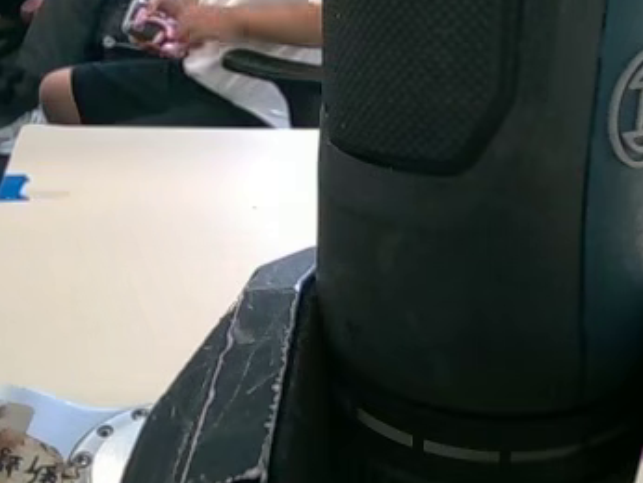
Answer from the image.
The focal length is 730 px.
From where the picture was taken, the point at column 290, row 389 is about 68 mm away.
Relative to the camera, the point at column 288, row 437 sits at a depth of 65 mm.
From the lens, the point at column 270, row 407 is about 65 mm away.
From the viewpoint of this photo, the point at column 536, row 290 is 64 mm away.
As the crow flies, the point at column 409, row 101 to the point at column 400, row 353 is 24 mm.
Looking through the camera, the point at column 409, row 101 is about 62 mm away.
